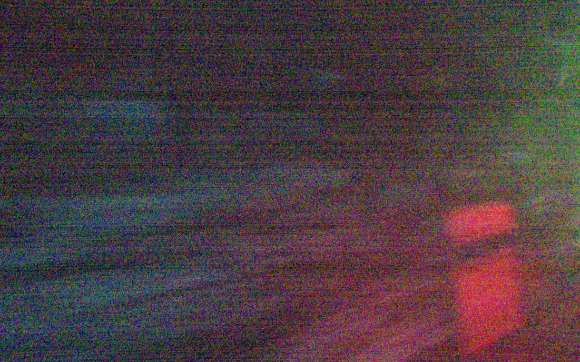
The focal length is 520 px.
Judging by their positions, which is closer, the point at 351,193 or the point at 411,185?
the point at 351,193

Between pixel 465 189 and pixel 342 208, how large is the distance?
7.71 feet

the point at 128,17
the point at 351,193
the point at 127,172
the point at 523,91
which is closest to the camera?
the point at 127,172

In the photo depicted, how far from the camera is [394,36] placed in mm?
7618

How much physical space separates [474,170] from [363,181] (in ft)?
7.81

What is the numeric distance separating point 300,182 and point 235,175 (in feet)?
1.98

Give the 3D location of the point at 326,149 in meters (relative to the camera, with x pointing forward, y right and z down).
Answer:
(5.93, 0.41, -0.35)

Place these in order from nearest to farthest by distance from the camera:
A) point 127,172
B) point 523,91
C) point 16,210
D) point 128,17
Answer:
1. point 16,210
2. point 127,172
3. point 128,17
4. point 523,91

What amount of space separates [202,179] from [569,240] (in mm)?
5133

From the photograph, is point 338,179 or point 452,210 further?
point 452,210

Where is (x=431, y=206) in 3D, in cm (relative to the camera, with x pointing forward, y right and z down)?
(576, 149, 25)

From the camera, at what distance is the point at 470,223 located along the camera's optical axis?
19.6ft

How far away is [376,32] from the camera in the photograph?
8028 millimetres

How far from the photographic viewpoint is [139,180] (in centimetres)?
398

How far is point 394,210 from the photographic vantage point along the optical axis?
5.34 metres

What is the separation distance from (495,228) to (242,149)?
3.09m

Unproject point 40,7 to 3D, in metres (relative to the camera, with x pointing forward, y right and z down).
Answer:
(3.82, -1.92, -1.29)

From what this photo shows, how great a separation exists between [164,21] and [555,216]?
18.8 feet

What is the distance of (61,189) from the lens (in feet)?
11.1

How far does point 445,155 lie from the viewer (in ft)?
23.7

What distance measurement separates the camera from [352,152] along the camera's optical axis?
7036 mm

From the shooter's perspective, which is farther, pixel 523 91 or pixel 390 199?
pixel 523 91

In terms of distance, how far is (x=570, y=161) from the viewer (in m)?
8.99
